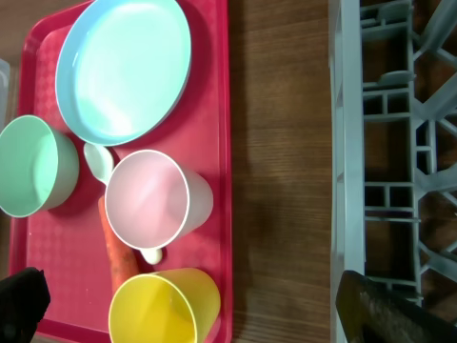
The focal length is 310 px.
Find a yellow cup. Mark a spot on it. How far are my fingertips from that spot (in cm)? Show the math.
Where the fingertips would meet: at (188, 284), depth ≈ 9.5 cm
Yellow cup: at (166, 301), depth ≈ 29.4 cm
Ahead = object depth - fingertip depth = 29.4 - 9.5 = 19.9 cm
Right of the fingertips ≈ -2.2 cm
Down from the fingertips ≈ 9.0 cm
Straight-line distance = sqrt(ahead^2 + right^2 + down^2) = sqrt(19.9^2 + (-2.2)^2 + 9.0^2) = 22.0 cm
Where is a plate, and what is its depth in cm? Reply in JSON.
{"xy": [123, 65], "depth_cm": 36.4}
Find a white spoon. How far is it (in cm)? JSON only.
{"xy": [98, 156], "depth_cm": 35.6}
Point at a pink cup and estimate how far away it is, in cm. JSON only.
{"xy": [159, 195], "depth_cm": 30.2}
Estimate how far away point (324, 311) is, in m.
0.254
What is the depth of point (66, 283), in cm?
37.1
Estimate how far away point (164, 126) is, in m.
0.334
